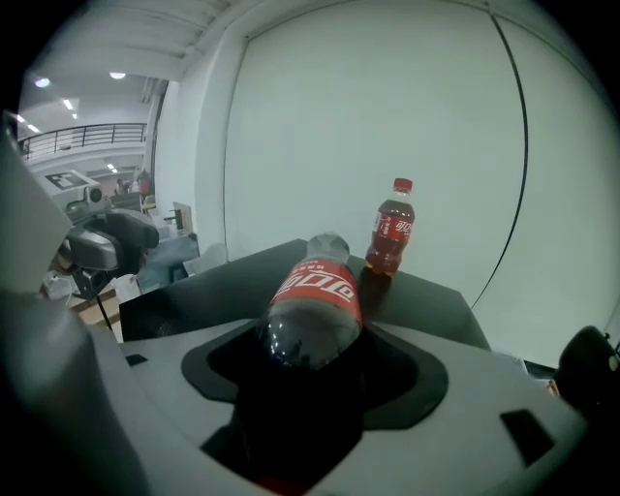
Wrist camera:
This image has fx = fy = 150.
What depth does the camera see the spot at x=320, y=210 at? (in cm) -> 69.2 cm, roughly.
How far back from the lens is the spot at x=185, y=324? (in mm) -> Depth: 98 mm.
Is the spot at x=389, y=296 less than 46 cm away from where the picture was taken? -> yes
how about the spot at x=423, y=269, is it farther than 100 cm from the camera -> no
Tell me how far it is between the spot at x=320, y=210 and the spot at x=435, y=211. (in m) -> Around 0.494 m.
